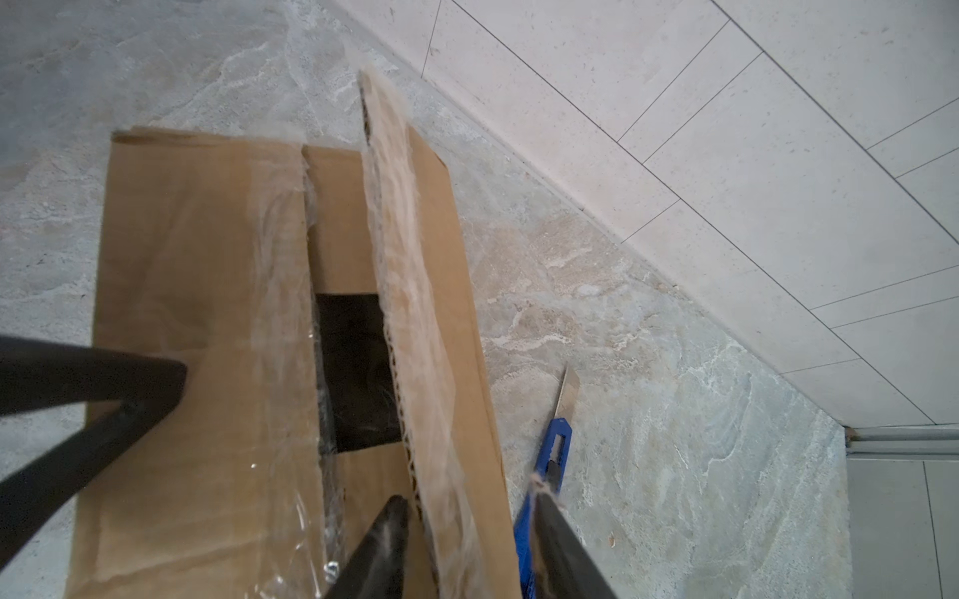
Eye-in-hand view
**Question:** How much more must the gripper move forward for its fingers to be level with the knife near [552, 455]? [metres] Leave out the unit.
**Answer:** 0.163

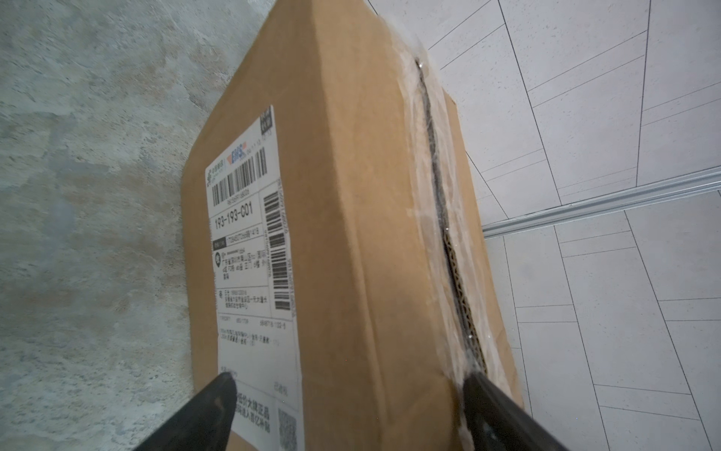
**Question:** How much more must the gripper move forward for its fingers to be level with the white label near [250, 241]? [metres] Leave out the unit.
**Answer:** 0.041

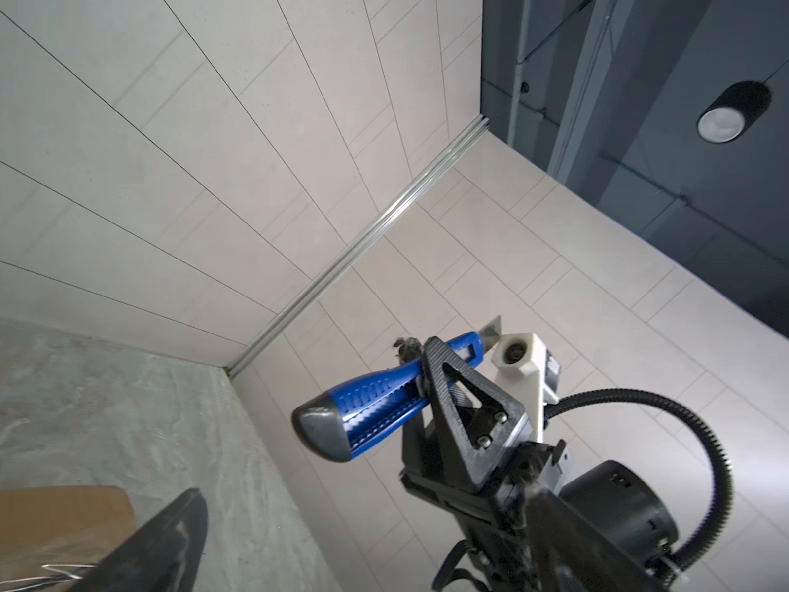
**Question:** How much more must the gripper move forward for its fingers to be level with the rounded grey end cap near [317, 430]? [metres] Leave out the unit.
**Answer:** 0.056

